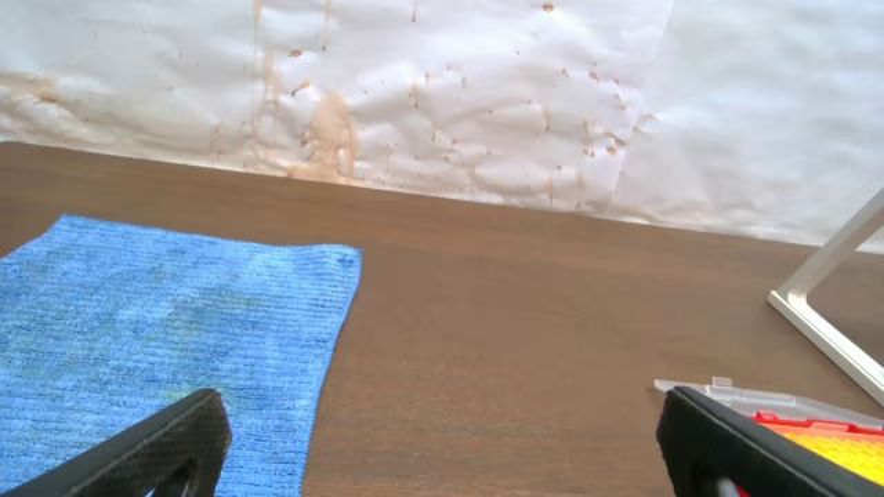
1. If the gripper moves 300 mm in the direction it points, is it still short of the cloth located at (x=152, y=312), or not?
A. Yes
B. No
B. No
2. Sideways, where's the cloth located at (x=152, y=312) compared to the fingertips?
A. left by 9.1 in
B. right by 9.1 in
A. left by 9.1 in
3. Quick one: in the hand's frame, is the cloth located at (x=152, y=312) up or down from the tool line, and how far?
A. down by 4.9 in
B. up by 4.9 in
A. down by 4.9 in
